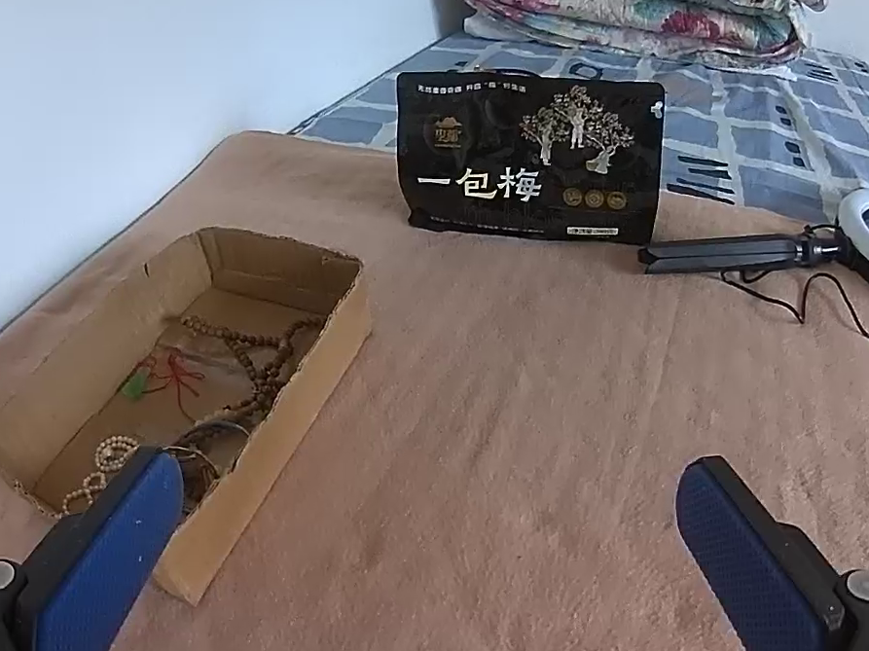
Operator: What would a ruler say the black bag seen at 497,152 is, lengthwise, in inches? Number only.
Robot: 9
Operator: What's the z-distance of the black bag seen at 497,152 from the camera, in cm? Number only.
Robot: 52
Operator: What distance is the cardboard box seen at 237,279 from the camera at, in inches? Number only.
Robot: 19
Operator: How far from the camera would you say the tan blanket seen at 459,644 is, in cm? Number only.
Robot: 26
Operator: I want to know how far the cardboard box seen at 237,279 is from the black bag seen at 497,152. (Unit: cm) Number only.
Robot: 25
